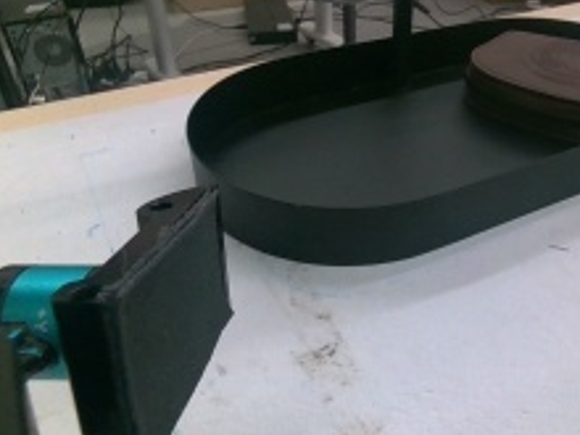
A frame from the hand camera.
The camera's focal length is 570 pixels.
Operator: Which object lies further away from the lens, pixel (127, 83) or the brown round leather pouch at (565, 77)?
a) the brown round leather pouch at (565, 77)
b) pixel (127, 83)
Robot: b
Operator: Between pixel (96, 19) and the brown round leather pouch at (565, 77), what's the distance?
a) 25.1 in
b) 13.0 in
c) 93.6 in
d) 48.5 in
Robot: c
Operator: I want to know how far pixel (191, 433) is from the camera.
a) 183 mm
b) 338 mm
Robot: a
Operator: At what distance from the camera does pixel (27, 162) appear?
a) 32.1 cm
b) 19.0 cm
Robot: a
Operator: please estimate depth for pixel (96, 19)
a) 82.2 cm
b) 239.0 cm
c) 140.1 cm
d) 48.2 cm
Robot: b
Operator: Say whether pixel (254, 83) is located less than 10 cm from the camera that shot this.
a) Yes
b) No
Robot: b
